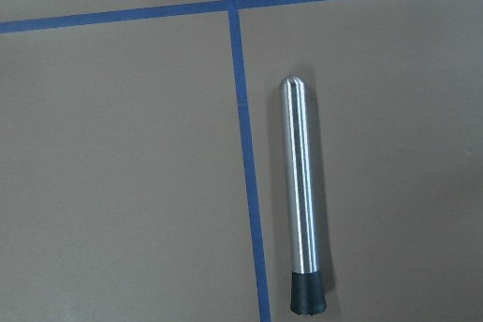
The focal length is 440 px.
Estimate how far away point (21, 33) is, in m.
0.40
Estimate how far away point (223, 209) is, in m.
0.40
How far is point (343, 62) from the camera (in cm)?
40.5
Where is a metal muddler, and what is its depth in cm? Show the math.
Pixel: (308, 300)
Opposite edges: (298, 76), (308, 314)
Size in the image = sqrt((308 - 298)**2 + (314 - 76)**2) = 238 px
True size ~ 20.8 cm
Distance = focal length * true size / size in the image = 440 * 20.8 / 238 = 38.5 cm
